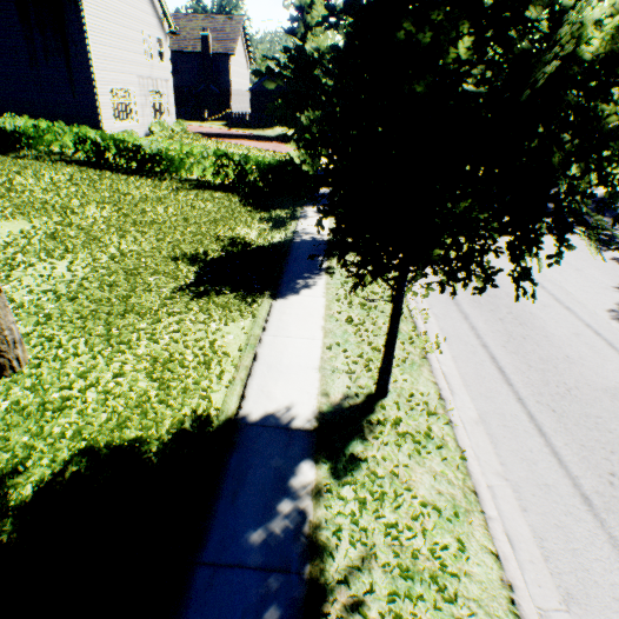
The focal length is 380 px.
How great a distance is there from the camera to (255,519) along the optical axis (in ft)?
13.8

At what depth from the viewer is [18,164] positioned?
14.8 m

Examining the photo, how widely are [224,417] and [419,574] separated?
2.97m

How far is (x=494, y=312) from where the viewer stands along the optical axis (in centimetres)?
889

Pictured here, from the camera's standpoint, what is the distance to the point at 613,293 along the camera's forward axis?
10.2 metres

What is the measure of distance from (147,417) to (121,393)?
614 millimetres

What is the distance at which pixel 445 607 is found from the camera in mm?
3637

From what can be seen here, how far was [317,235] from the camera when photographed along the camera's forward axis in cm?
1268

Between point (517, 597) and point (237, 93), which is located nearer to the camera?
point (517, 597)

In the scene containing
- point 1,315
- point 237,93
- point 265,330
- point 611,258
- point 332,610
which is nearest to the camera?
point 332,610

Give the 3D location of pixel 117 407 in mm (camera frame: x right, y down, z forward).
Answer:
(-2714, 1367, 5338)

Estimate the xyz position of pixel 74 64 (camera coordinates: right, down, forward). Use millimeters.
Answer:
(-11875, -12425, 18099)

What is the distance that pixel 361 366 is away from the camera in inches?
261

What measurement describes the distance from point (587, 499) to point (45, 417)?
693 cm

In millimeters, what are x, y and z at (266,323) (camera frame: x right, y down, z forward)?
(-883, 254, 7684)

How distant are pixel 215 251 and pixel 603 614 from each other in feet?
32.0

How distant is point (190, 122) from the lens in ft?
131

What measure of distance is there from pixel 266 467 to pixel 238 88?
168 ft

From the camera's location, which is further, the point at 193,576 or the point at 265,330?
the point at 265,330

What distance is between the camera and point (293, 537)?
13.4 feet

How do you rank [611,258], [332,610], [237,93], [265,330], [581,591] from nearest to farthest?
[332,610], [581,591], [265,330], [611,258], [237,93]

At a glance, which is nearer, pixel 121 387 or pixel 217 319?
pixel 121 387

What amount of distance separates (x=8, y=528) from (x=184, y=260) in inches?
268
